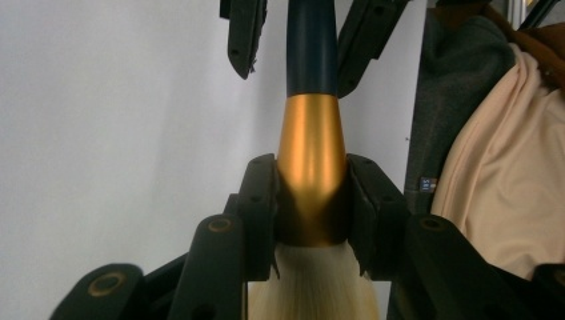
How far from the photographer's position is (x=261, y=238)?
0.069 m

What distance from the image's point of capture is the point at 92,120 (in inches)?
5.94

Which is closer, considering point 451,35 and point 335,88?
point 335,88

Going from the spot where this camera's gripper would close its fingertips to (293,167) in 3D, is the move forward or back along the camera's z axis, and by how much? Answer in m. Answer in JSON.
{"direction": "back", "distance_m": 0.035}

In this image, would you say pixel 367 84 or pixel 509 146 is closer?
pixel 367 84

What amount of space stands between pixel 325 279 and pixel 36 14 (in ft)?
0.632

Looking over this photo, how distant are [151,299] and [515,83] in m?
0.314

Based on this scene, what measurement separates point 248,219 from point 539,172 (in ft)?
0.906

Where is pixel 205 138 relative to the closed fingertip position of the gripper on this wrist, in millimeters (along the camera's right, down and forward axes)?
(-53, -19, 50)

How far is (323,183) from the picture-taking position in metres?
0.076

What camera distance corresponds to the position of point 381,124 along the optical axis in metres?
0.190

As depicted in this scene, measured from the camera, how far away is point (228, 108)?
0.168 m

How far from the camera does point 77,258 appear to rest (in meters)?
0.142

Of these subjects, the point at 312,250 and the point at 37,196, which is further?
the point at 37,196

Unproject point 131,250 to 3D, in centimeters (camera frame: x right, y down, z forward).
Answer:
(-7.7, 4.6, 14.7)

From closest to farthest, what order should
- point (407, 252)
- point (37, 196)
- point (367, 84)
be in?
1. point (407, 252)
2. point (37, 196)
3. point (367, 84)

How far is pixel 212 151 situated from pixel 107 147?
0.178 ft

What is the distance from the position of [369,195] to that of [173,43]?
146 mm

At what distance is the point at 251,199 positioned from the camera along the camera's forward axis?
7.2 centimetres

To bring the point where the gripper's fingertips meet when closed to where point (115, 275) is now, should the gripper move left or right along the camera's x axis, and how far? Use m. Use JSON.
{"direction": "left", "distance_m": 0.044}

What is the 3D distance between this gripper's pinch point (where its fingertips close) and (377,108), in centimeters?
10.3

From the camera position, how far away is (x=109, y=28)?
6.23 inches

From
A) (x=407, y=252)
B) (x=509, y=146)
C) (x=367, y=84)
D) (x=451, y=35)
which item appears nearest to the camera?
(x=407, y=252)

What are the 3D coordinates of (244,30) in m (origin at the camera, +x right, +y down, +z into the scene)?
(-0.013, -0.045, 0.101)

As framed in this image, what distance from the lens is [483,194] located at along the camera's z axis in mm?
235

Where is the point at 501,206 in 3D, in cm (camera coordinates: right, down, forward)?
(18.0, 3.8, 23.3)

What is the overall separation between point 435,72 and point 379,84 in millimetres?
93
